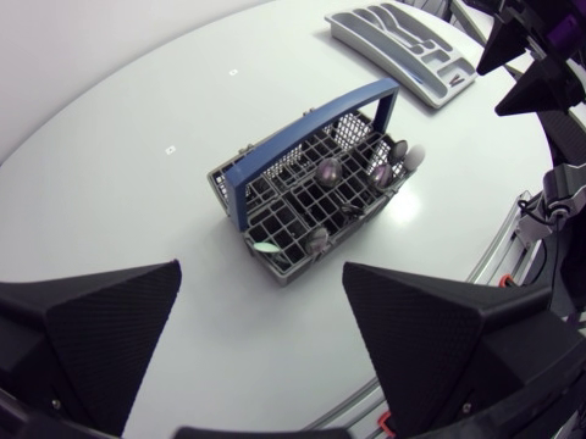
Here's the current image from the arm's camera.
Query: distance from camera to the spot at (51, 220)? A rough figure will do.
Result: Approximately 399 mm
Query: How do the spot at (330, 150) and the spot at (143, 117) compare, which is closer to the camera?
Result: The spot at (330, 150)
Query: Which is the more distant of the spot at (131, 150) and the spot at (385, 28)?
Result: The spot at (385, 28)
